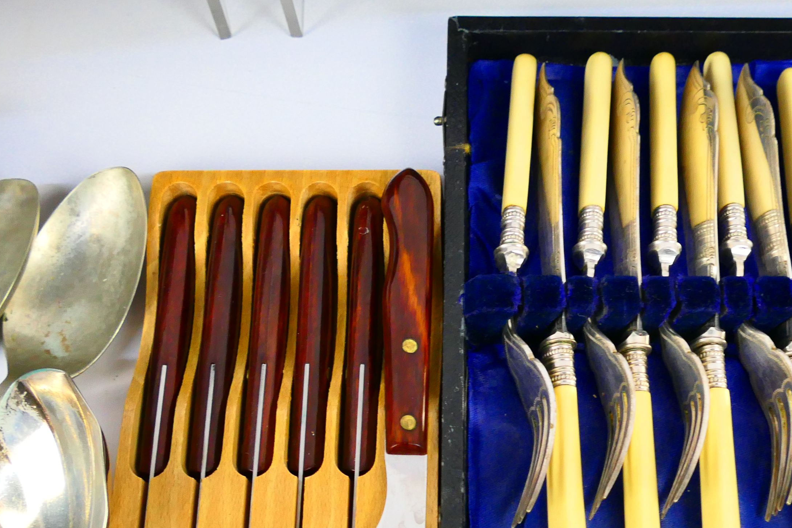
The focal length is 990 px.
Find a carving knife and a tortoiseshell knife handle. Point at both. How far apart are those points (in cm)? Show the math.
Carving knife: pixel (400, 495), depth ≈ 33.8 cm
Tortoiseshell knife handle: pixel (409, 310), depth ≈ 35.2 cm
Gap across the image ≈ 6.4 cm
Depth gap = 35.2 − 33.8 = 1.4 cm
Distance = √(gap across the image² + depth gap²) = √(6.4² + 1.4²) = 6.6 cm
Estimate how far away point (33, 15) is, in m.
0.452
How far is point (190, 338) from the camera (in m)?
0.374
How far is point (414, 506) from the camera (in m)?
0.338
